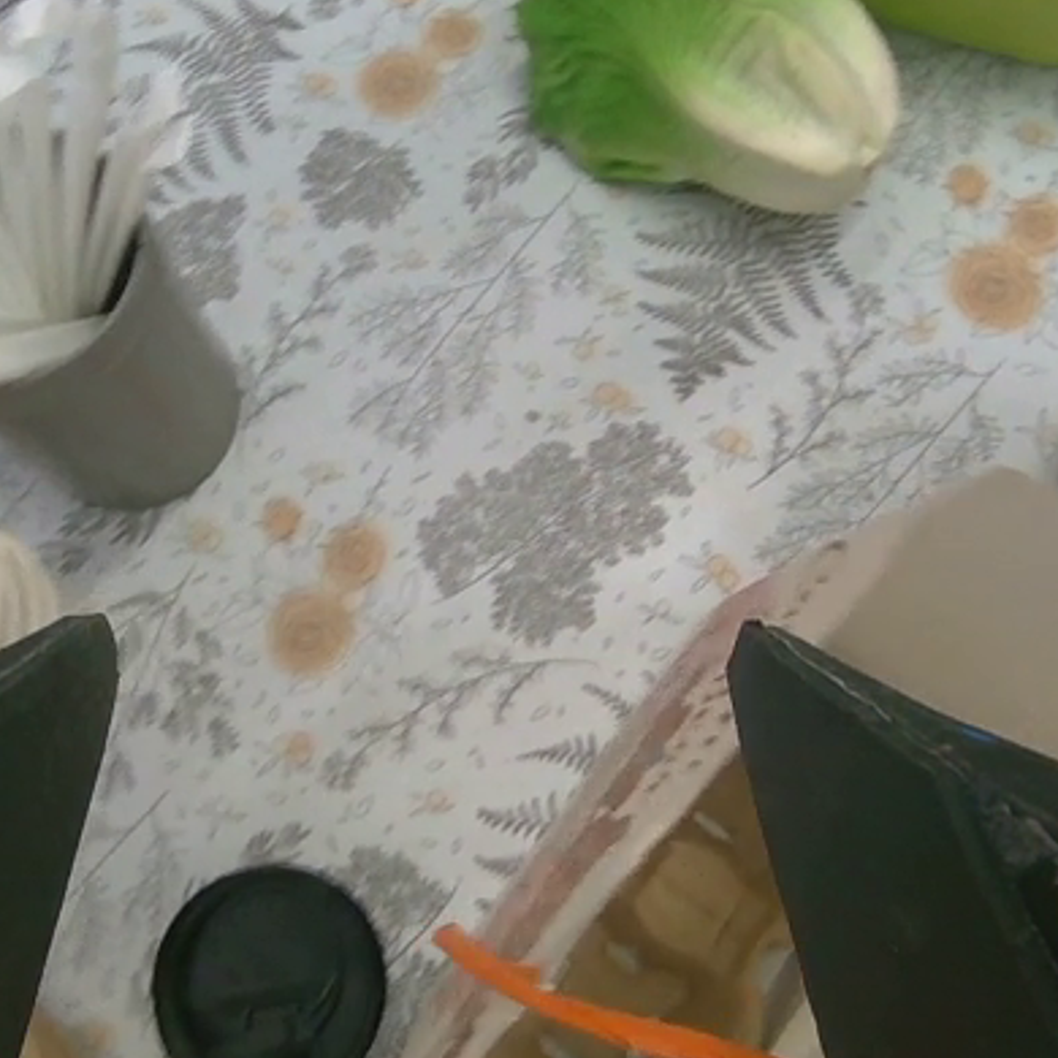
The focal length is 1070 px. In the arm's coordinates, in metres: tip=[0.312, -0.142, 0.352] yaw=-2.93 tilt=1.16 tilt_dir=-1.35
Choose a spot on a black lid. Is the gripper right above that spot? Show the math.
Black lid: pixel (269, 980)
Going straight down, the gripper lands at: (455, 767)
Error right in the image ≈ -0.075 m
Error up in the image ≈ -0.086 m
Image right, in the arm's axes = (cos(yaw), sin(yaw)) = (cos(-2.93), sin(-2.93)) = (-0.978, -0.210)
Image up, in the arm's axes = (-sin(yaw), cos(yaw)) = (0.210, -0.978)
Move = error right × image right + error up × image up = -0.075 × (-0.978, -0.210) + (-0.086) × (0.210, -0.978) = (0.055, 0.100) m
Goal = tip + move = (0.312, -0.142) + (0.055, 0.100) = (0.367, -0.042) m
Length of the move = √(0.055² + 0.100²) = 0.114 m
Lined up (within 0.02 m)? 0.114 ≥ 0.02, so no
